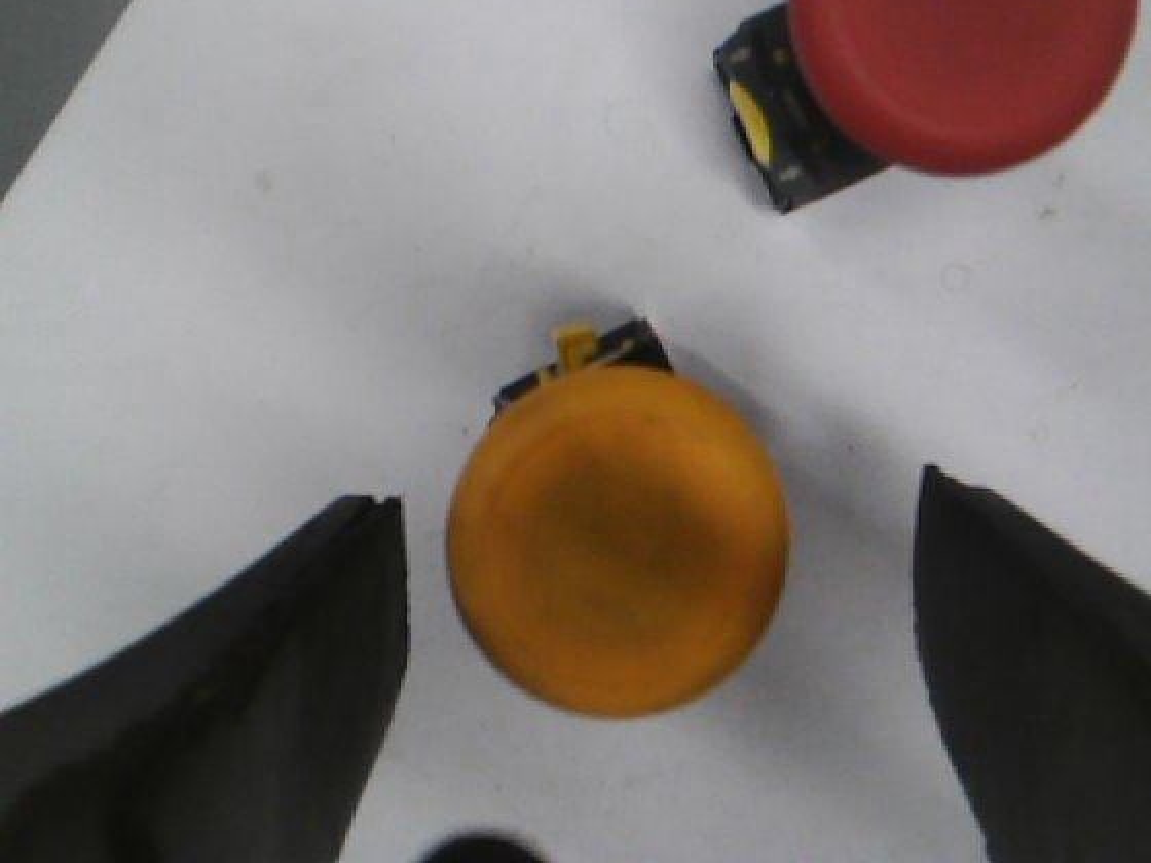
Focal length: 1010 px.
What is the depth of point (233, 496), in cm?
18.3
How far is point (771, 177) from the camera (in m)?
0.154
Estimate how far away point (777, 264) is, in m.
0.188
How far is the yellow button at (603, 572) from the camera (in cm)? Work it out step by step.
True span ≈ 3.9 cm
Endpoints: (541, 697), (696, 386)
Apparent span = √((696 − 541)² + (697 − 386)²) = 347 px
Depth = focal length × true span / apparent span = 1010 × 3.9 / 347 = 11.4 cm
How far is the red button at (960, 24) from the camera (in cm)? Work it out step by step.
True span ≈ 3.8 cm
Endpoints: (792, 24), (1133, 24)
Apparent span = 1133 − 792 = 341 px
Depth = focal length × true span / apparent span = 1010 × 3.8 / 341 = 11.3 cm
